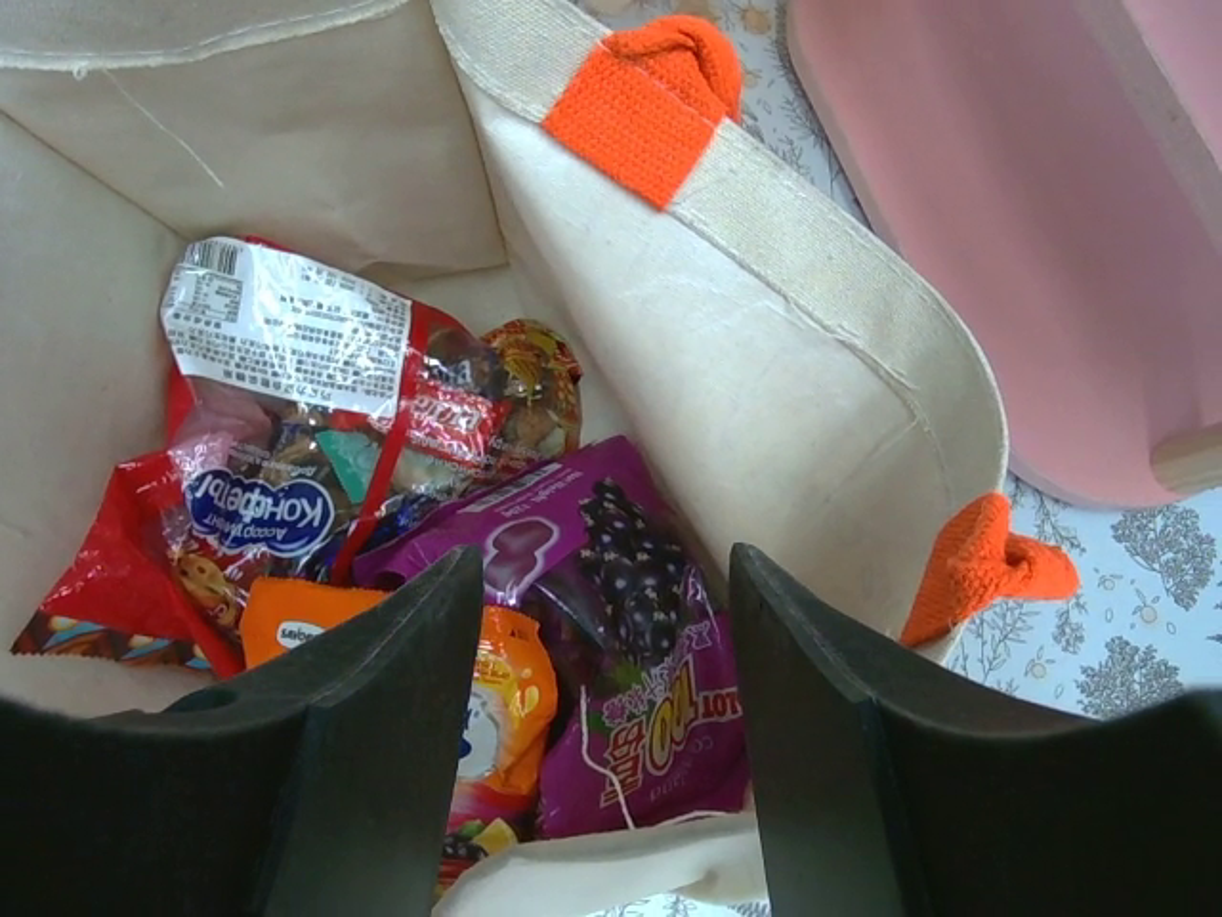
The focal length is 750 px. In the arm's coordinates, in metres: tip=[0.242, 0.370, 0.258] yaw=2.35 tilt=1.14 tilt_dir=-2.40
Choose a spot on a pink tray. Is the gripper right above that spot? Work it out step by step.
Pink tray: at (1028, 144)
Going straight down, the gripper lands at: (581, 610)
Gap right in the picture ≈ 0.258 m
Gap up in the picture ≈ 0.274 m
Picture right, in the arm's axes = (cos(yaw), sin(yaw)) = (cos(2.35), sin(2.35)) = (-0.703, 0.711)
Picture up, in the arm's axes = (-sin(yaw), cos(yaw)) = (-0.711, -0.703)
Move = gap right × picture right + gap up × picture up = 0.258 × (-0.703, 0.711) + 0.274 × (-0.711, -0.703) = (-0.376, -0.009) m
Goal = tip + move = (0.242, 0.370) + (-0.376, -0.009) = (-0.134, 0.361) m
Distance to move = √((-0.376)² + (-0.009)²) = 0.376 m
Lined up (within 0.02 m)? 0.376 ≥ 0.02, so no
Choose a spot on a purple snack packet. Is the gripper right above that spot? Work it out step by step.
Purple snack packet: at (583, 553)
Going straight down, the gripper lands at: (581, 610)
Gap right in the picture ≈ 0.001 m
Gap up in the picture ≈ 0.021 m
Picture right, in the arm's axes = (cos(yaw), sin(yaw)) = (cos(2.35), sin(2.35)) = (-0.703, 0.711)
Picture up, in the arm's axes = (-sin(yaw), cos(yaw)) = (-0.711, -0.703)
Move = gap right × picture right + gap up × picture up = 0.001 × (-0.703, 0.711) + 0.021 × (-0.711, -0.703) = (-0.016, -0.014) m
Goal = tip + move = (0.242, 0.370) + (-0.016, -0.014) = (0.226, 0.356) m
Distance to move = √((-0.016)² + (-0.014)²) = 0.021 m
Lined up (within 0.02 m)? 0.021 ≥ 0.02, so no
